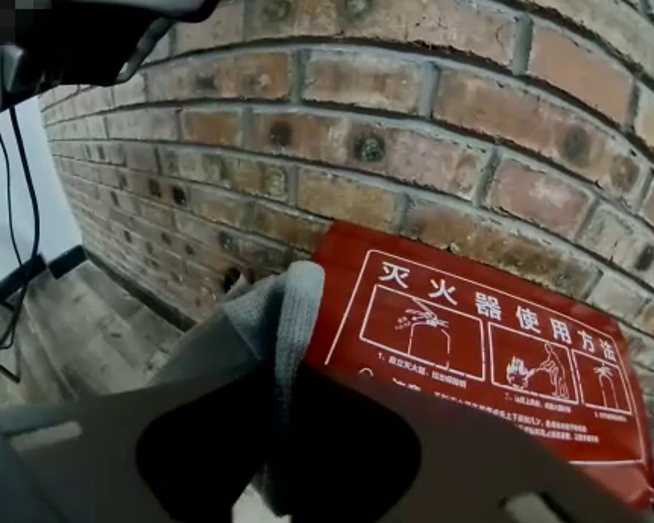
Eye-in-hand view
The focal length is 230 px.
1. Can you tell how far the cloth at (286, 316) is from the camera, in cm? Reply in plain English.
The cloth at (286, 316) sits about 10.0 centimeters away.
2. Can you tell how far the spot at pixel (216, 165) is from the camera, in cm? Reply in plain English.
The spot at pixel (216, 165) sits about 26.8 centimeters away.
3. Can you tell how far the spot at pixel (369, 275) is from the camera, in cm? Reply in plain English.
The spot at pixel (369, 275) sits about 17.5 centimeters away.
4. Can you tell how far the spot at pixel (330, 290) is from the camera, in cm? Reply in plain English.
The spot at pixel (330, 290) sits about 16.0 centimeters away.
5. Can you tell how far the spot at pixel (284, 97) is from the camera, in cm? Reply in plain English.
The spot at pixel (284, 97) sits about 19.6 centimeters away.
